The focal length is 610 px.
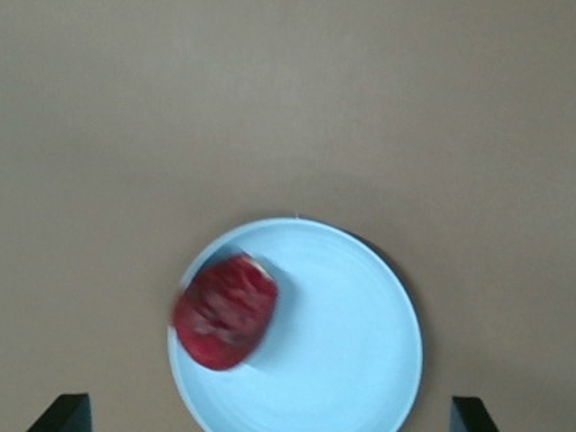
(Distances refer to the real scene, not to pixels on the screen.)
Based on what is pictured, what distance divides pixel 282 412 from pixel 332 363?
2.31 inches

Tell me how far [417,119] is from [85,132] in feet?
0.926

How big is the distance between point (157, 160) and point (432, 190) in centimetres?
22.8

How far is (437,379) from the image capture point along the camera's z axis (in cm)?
46.5

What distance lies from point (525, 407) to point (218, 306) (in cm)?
24.1

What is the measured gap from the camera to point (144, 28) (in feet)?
1.670

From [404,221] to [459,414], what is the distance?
1.089ft

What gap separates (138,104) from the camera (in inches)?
20.25

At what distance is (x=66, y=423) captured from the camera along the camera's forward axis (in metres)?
0.137

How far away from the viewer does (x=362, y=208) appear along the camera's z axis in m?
0.472

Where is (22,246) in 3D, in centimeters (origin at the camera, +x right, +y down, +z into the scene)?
(-23.7, 2.7, 55.0)

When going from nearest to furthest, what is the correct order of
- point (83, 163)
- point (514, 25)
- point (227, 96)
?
1. point (514, 25)
2. point (227, 96)
3. point (83, 163)

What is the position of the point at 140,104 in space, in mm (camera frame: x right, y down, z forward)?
(-125, -95, 514)

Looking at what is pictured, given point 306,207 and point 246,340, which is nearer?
point 246,340

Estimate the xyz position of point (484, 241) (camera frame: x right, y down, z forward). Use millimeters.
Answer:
(147, 19, 451)

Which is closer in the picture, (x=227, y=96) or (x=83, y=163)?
(x=227, y=96)

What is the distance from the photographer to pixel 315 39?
1.553 feet

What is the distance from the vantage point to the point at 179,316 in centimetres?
44.8

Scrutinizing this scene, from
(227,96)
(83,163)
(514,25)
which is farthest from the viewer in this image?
(83,163)

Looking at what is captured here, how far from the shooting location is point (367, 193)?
0.471 metres

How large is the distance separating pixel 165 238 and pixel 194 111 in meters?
0.109

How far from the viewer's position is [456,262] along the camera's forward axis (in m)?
0.457

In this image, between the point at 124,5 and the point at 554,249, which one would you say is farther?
the point at 124,5
